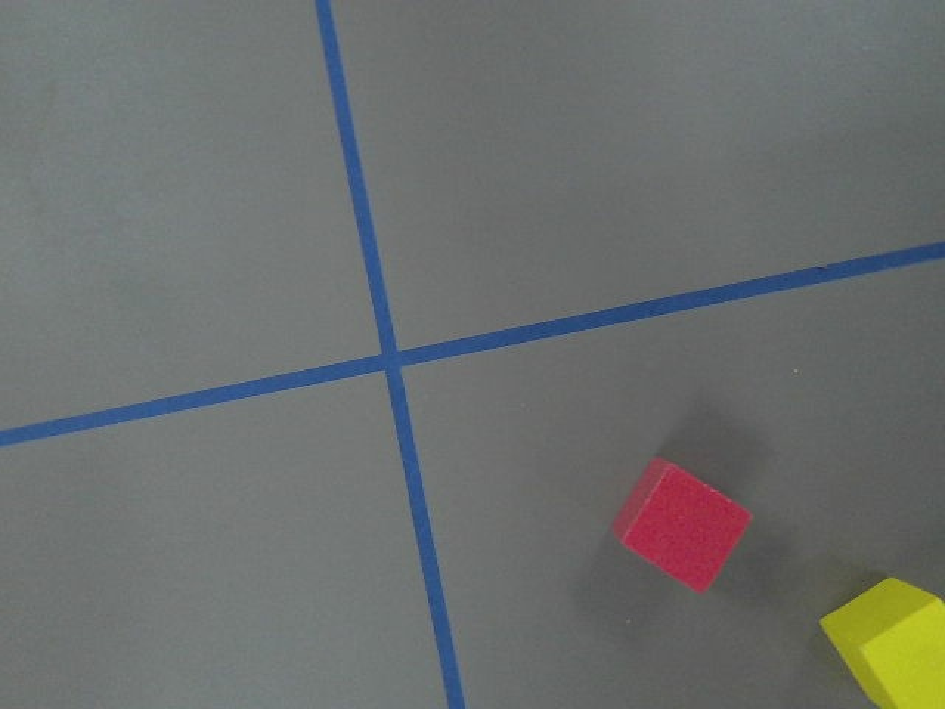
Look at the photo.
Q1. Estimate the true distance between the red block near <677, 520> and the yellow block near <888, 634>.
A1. They're about 0.121 metres apart.

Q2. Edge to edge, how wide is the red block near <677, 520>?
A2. My estimate is 0.059 metres.

